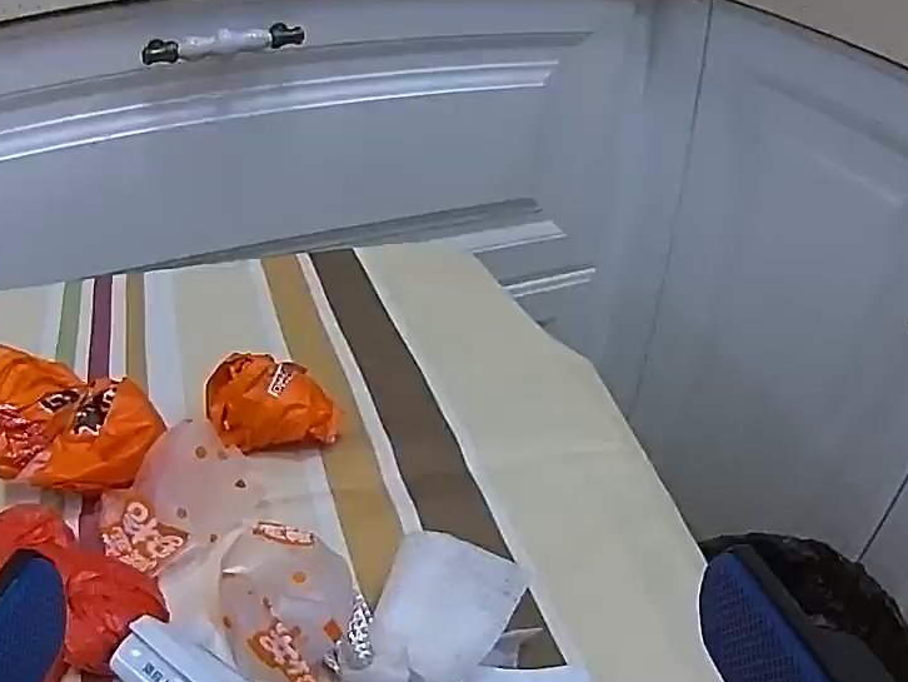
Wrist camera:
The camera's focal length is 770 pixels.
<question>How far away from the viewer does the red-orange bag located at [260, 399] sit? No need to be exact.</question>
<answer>Estimated at 33 centimetres.</answer>
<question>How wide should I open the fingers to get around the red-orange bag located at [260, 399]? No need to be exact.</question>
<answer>4 centimetres</answer>
